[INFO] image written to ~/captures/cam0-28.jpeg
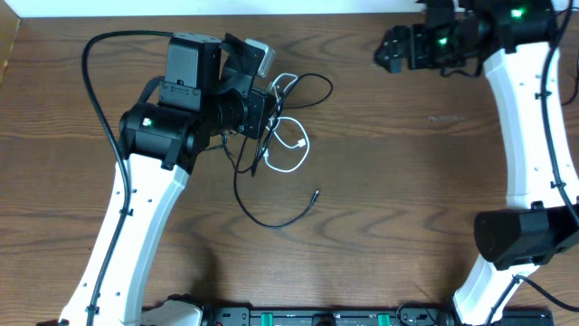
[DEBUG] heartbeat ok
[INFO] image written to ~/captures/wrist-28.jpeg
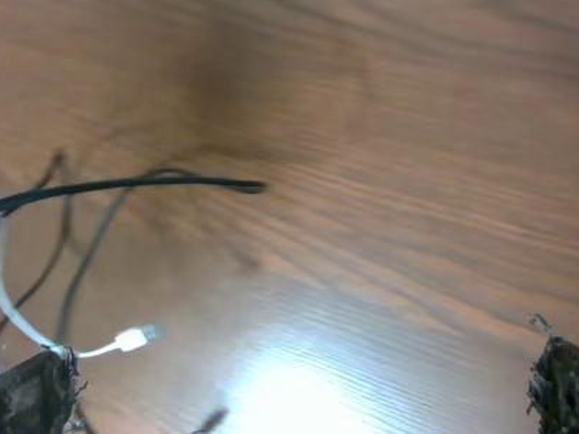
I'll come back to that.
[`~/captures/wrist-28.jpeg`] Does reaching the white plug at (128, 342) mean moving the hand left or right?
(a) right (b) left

(b)

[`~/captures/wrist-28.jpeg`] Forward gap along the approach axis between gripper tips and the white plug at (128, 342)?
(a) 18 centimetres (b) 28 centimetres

(b)

